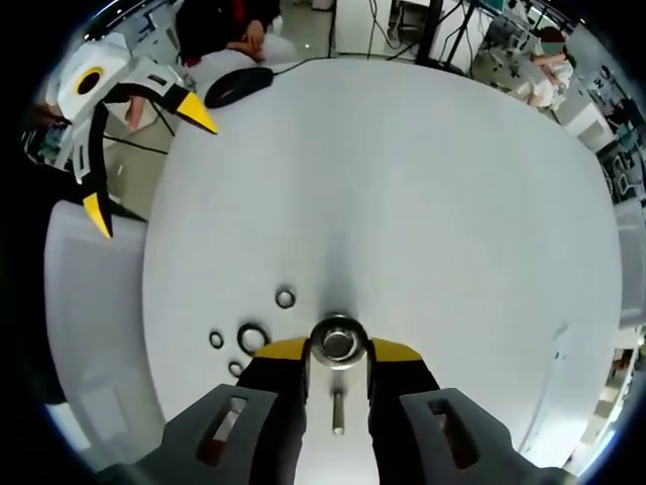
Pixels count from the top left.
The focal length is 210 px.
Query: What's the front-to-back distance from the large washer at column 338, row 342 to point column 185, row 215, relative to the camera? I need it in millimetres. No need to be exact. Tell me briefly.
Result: About 86 mm further away.
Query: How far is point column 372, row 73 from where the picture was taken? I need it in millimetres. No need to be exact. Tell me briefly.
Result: 240 mm or so.
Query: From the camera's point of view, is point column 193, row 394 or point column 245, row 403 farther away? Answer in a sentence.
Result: Point column 193, row 394 is the more distant one.
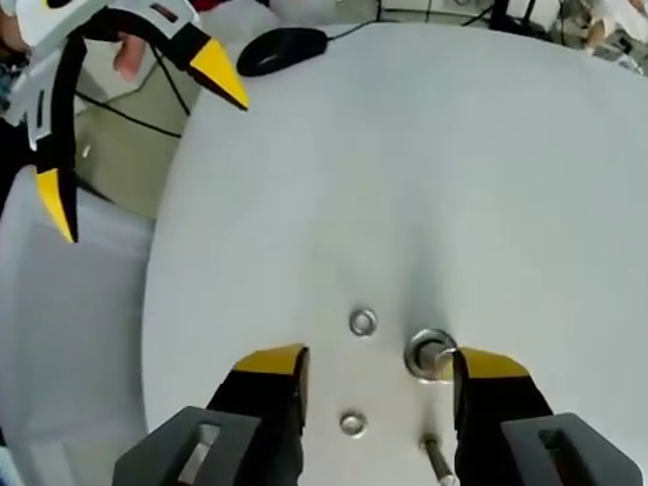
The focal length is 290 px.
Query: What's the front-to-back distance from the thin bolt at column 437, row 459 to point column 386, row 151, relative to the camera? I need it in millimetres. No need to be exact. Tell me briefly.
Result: About 105 mm further away.
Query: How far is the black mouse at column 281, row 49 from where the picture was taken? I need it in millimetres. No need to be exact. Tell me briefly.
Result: 273 mm or so.
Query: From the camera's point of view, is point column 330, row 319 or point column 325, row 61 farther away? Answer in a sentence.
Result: Point column 325, row 61 is the more distant one.
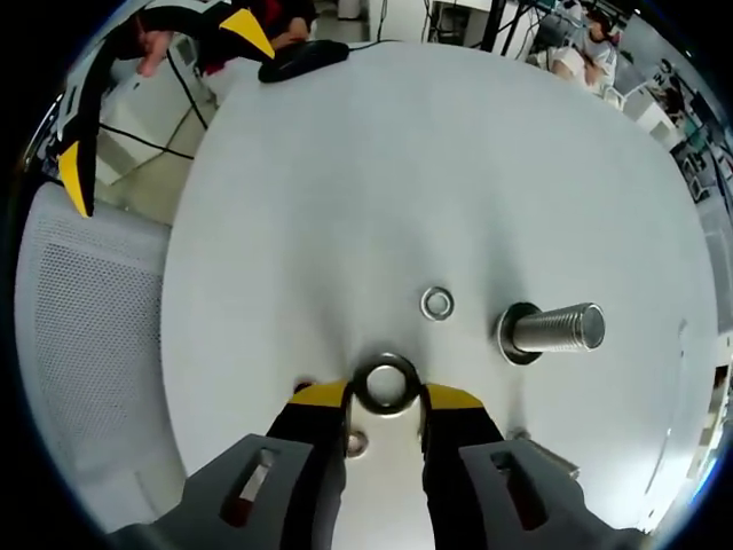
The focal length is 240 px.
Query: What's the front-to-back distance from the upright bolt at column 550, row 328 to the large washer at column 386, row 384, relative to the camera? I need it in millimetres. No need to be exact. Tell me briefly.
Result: About 44 mm further away.
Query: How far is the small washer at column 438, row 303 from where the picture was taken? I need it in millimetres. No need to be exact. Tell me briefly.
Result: 134 mm or so.
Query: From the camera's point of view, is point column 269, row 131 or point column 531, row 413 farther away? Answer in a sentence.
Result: Point column 269, row 131 is the more distant one.
